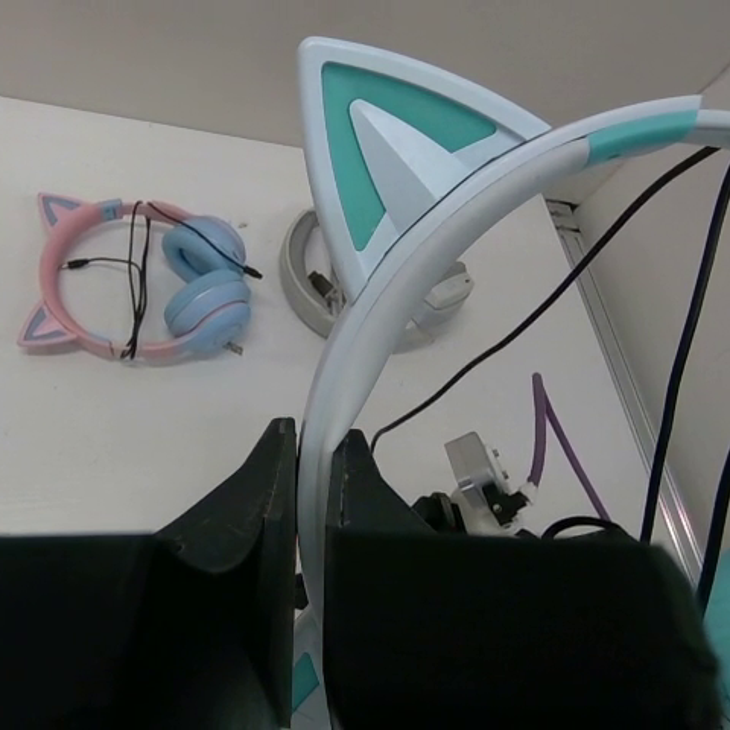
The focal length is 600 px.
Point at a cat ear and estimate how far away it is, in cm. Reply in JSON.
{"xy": [41, 333], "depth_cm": 54.6}
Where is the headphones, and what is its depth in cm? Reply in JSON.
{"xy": [207, 315], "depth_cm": 56.9}
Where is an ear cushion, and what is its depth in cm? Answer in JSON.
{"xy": [189, 254], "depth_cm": 61.0}
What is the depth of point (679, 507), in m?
0.810
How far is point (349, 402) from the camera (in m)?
0.121
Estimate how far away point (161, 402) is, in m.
0.584
